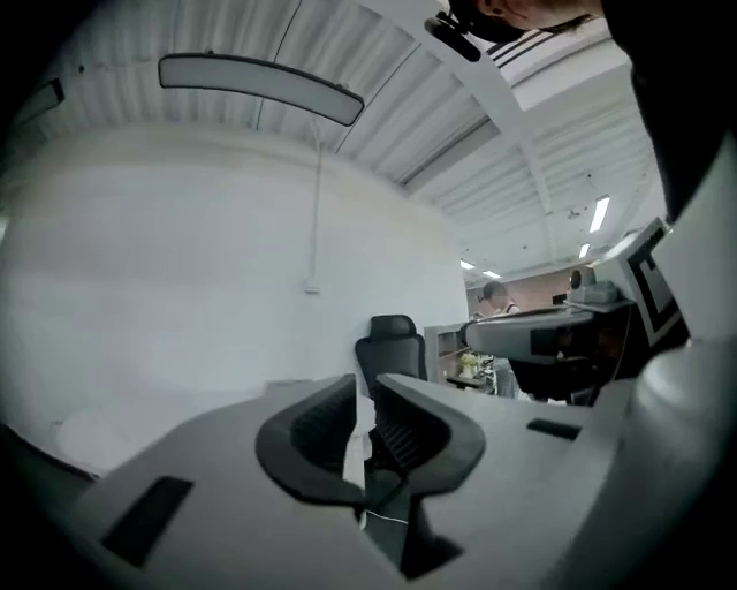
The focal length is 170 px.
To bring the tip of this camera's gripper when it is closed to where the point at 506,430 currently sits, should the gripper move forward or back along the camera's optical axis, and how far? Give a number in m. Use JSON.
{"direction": "back", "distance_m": 0.067}

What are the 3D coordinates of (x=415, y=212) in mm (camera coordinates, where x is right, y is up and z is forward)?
(545, 933, 1896)

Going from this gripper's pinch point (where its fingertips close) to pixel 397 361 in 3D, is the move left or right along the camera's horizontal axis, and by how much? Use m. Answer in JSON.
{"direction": "right", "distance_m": 0.185}

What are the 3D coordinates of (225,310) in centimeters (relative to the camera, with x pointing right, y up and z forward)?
(-70.5, -9.2, 70.8)

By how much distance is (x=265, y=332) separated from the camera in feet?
2.626

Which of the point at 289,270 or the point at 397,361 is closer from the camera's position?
the point at 289,270

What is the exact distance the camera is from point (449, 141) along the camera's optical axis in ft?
4.094

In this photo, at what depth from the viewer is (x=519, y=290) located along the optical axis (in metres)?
5.382

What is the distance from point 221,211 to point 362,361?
1.227 m

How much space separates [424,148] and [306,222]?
1.367 metres

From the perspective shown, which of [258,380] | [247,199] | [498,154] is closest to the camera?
[258,380]

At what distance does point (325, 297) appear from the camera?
3.420ft

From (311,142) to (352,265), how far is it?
1.223m

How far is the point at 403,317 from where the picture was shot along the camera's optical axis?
1.217m

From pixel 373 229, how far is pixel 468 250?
3.530 metres

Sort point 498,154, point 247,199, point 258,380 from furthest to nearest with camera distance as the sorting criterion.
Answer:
point 498,154
point 247,199
point 258,380

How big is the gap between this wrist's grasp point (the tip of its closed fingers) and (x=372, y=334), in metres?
0.992

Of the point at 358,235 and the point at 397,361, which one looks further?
the point at 358,235

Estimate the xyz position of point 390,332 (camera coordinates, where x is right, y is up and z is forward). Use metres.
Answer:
(0.149, -0.271, 1.135)

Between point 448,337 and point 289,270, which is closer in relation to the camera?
point 289,270

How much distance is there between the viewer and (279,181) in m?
1.009

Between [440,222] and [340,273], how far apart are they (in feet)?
6.033

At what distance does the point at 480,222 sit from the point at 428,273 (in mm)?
2004

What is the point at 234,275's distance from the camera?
30.17 inches

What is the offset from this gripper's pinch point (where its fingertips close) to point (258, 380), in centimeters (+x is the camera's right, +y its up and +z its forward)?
(-55.3, -38.7, 60.9)

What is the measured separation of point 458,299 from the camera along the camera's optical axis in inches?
80.86

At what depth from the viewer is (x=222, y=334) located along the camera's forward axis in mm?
677
